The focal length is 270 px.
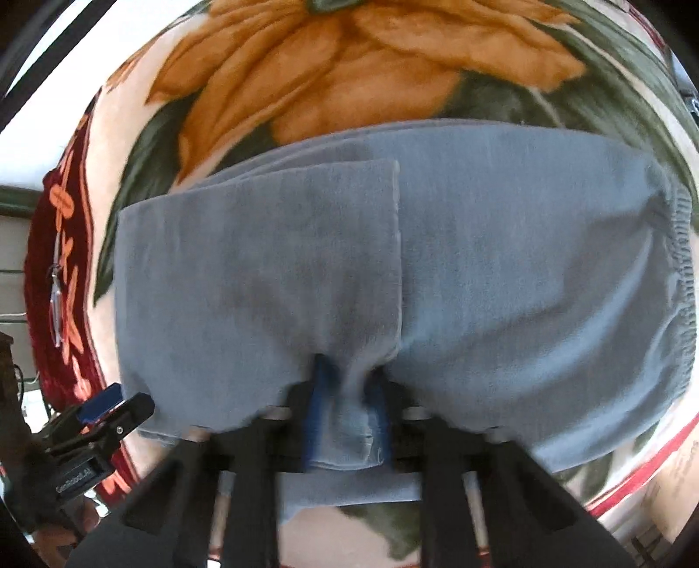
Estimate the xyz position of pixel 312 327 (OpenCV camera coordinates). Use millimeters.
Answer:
(-16, 14, 112)

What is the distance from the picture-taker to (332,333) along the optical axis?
0.109 metres

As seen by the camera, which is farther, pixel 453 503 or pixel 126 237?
pixel 126 237

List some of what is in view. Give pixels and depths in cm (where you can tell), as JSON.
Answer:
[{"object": "elastic waistband", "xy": [673, 270]}, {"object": "large orange flower", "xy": [349, 78], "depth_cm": 13.4}]

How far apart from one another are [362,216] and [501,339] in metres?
0.073

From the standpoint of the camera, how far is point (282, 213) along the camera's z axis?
114 mm

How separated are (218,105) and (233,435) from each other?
0.254m

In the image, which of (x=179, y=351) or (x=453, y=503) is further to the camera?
(x=179, y=351)

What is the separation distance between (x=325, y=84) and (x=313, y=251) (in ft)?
0.413

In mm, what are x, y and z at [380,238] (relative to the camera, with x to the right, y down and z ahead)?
(12, -21, 102)

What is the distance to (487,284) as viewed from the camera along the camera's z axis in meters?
0.093

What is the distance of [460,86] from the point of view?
10.8 cm

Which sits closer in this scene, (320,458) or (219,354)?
(320,458)

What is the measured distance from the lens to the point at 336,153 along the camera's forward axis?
0.111 meters

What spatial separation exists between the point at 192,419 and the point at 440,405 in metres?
0.144

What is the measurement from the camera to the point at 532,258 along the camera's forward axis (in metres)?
0.087

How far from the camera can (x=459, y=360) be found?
9.6 centimetres

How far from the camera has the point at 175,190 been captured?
0.555 feet
